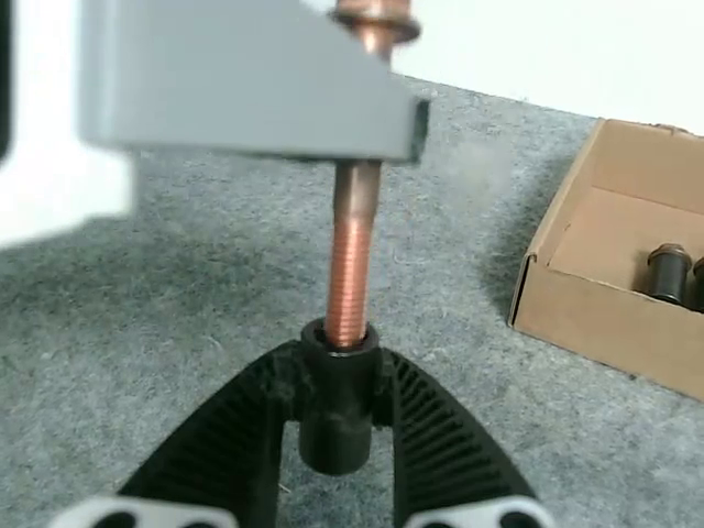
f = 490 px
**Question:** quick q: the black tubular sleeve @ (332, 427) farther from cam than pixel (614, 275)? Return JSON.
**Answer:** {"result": false}

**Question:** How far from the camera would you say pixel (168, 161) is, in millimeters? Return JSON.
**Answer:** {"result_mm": 395}

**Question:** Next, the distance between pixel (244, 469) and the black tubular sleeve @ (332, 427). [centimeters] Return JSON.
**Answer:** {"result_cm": 2.9}

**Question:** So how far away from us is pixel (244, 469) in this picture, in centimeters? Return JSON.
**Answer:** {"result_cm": 8.5}

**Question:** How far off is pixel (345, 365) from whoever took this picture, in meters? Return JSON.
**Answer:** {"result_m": 0.106}

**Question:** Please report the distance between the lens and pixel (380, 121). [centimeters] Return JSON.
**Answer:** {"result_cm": 8.3}

